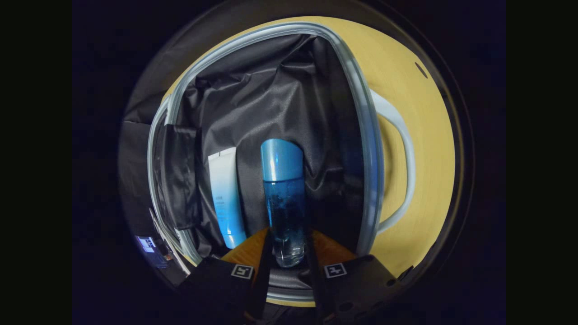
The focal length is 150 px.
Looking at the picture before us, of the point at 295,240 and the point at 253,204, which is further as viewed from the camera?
the point at 253,204

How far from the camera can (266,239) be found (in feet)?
0.399

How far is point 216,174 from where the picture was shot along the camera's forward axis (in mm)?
176

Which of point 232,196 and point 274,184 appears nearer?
point 274,184

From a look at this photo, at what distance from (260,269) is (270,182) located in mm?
78

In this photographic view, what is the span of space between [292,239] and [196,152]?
19.4 centimetres

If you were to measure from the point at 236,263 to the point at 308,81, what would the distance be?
0.205 m

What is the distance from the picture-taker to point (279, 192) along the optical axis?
0.122 m

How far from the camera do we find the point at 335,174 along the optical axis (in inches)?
5.41

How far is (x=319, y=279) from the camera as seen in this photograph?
0.204ft

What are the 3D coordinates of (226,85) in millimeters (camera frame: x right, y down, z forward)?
(-90, -154, 168)

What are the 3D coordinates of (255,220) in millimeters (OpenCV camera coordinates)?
(-39, 62, 175)

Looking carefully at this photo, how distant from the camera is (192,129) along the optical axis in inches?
7.46

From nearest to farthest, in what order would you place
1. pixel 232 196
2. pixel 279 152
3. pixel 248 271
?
pixel 248 271 → pixel 279 152 → pixel 232 196

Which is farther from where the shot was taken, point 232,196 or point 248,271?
point 232,196

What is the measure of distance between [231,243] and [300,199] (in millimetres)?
116

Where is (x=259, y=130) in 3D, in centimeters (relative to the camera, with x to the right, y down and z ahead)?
(-3.1, -5.9, 15.8)

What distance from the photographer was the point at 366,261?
0.231ft

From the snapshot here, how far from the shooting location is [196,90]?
177mm

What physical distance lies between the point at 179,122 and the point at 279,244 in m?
0.258

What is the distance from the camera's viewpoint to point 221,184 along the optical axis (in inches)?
6.78

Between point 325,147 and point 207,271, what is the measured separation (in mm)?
152

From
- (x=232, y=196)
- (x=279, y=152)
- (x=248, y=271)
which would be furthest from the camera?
(x=232, y=196)
